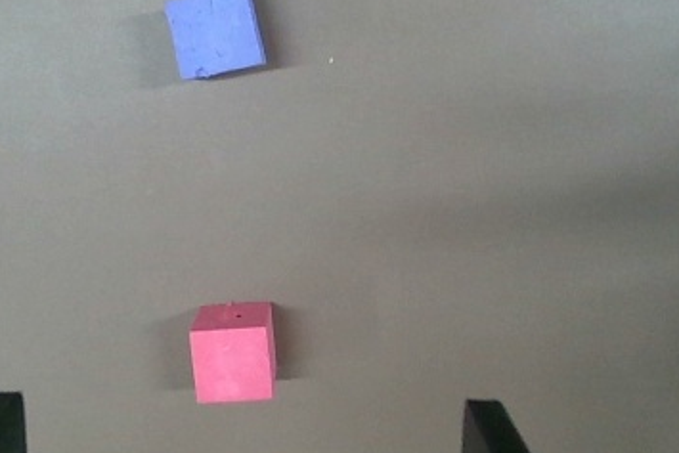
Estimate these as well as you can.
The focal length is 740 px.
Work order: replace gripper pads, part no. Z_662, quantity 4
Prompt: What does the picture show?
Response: It shows a pink block and a blue block on a plain grey surface, seen from above a gripper with dark fingertips.

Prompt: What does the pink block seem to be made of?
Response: It looks like painted wood or a dense foam, though the photo doesn't settle which.

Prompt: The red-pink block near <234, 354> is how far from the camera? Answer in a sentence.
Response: Measured from the camera, the red-pink block near <234, 354> is 0.574m away.

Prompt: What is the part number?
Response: Z_662

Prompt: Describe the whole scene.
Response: Two blocks sit apart on a plain grey-brown surface, a pink one near the bottom and a blue one cut off by the top edge. Soft shadows fall around them, and the right side of the surface is empty. Two dark gripper tips poke in at the bottom of the view.

